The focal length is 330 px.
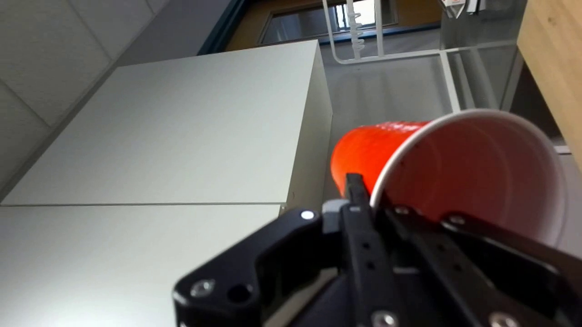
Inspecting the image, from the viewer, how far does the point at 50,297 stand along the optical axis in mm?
610

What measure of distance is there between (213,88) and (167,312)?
88.6 centimetres

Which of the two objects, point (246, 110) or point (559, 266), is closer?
point (559, 266)

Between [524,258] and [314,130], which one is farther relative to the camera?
[314,130]

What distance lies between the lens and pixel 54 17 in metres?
1.20

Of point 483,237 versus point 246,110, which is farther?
point 246,110

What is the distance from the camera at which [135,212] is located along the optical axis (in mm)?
692

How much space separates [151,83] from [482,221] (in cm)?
106.7

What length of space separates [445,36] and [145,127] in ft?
3.30

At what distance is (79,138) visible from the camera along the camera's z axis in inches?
36.70

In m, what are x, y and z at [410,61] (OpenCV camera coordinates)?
(0.408, -0.363, 1.168)

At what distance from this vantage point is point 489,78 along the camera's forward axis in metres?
0.89

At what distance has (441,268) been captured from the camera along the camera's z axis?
89mm

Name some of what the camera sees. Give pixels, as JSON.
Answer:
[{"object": "cup", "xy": [473, 167]}]

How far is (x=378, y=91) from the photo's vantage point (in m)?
1.13

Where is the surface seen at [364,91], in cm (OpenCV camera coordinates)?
(24.3, -24.8, 113.8)

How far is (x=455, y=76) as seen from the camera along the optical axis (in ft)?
3.56

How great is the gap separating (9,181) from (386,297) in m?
1.29
